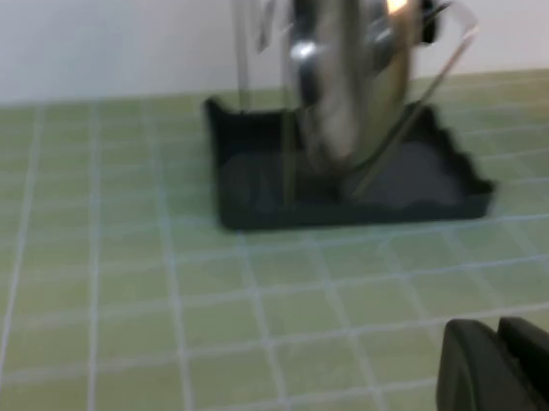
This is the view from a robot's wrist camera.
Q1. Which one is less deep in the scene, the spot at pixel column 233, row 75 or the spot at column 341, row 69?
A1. The spot at column 341, row 69 is in front.

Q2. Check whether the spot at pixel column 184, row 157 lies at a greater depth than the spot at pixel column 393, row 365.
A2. yes

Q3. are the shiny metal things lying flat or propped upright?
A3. propped upright

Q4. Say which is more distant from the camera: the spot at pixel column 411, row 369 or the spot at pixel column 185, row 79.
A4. I think the spot at pixel column 185, row 79.

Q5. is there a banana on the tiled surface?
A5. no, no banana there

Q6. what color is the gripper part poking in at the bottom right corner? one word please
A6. black

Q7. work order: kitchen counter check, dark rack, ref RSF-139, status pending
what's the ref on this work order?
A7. the ref is RSF-139.

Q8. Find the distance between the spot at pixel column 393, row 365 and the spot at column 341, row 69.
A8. That's roughly 180 millimetres.

